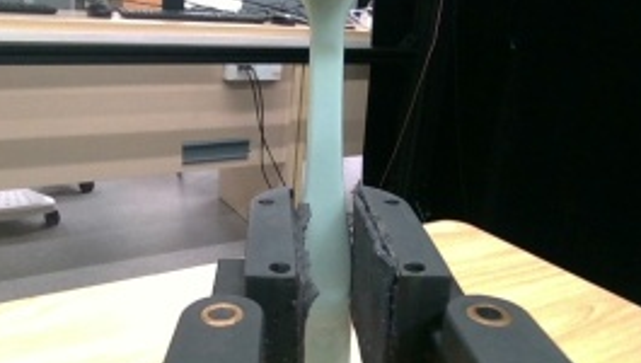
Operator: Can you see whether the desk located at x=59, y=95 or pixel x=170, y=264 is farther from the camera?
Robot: Pixel x=170, y=264.
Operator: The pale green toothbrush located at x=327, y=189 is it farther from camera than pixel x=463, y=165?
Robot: No.
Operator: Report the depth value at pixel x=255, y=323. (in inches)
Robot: Approximately 2.7 in.
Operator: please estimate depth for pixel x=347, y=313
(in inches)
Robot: Approximately 4.1 in.
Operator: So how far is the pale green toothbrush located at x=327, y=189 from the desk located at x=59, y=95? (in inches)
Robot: Approximately 52.2 in.
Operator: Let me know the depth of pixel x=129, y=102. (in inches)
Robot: Approximately 52.9 in.
